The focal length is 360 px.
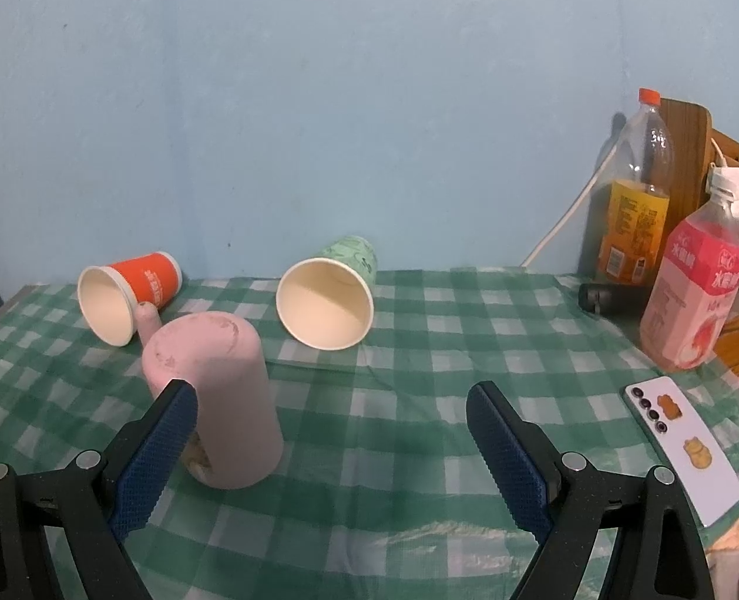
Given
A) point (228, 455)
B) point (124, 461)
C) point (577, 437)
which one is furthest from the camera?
point (577, 437)

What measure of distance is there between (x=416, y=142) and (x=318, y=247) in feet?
0.558

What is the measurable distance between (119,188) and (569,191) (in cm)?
58.2

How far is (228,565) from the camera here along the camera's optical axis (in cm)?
15.2

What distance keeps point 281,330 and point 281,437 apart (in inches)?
5.65

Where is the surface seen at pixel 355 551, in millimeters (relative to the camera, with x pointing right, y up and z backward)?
(-4, -141, -168)

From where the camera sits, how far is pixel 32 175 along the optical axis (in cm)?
33.9

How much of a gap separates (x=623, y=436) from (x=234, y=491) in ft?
0.956

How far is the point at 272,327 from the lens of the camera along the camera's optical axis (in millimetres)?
357

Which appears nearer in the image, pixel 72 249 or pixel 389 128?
pixel 389 128

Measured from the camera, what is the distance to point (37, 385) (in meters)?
0.239

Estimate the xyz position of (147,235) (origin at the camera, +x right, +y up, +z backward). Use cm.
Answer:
(-28.9, 8.5, -40.7)

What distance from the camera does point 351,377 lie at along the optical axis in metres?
0.298

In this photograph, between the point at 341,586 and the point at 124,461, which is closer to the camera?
the point at 124,461

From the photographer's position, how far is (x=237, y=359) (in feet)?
0.558

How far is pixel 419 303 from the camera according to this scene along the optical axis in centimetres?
39.9

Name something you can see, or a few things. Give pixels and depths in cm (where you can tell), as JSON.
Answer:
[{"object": "white phone", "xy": [682, 458]}, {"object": "mug", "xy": [217, 401], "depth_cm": 16.4}, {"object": "green cup", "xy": [330, 301], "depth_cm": 36.9}, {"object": "orange drink bottle", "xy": [634, 213], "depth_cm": 34.1}, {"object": "orange cup", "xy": [131, 295], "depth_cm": 29.4}, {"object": "pink drink bottle", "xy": [694, 301]}]

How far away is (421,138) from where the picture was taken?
0.373m
